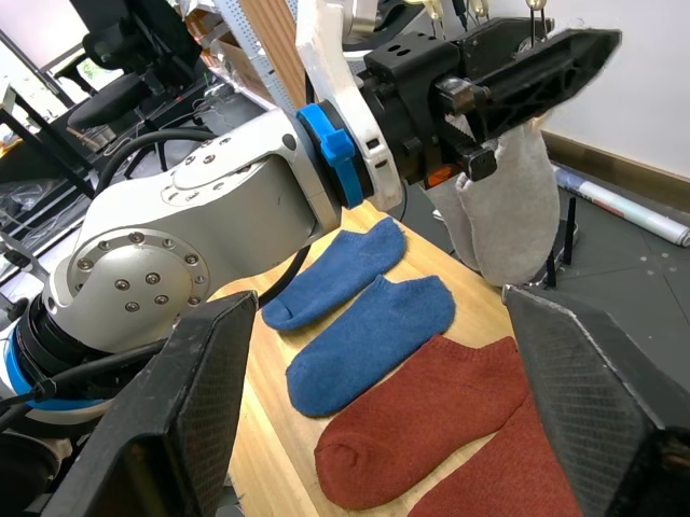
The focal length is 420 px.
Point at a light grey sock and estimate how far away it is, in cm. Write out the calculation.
Pixel: (511, 207)
Edge pixels: (469, 219), (558, 193)
Size in pixels = √((558 - 469)² + (219 - 193)²) = 93 px
Real size ≈ 7.0 cm
Depth = focal length × real size / size in pixels = 420 × 7.0 / 93 = 31.6 cm
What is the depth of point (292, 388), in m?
0.390
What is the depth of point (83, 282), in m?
0.169
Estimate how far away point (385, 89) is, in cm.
17.6
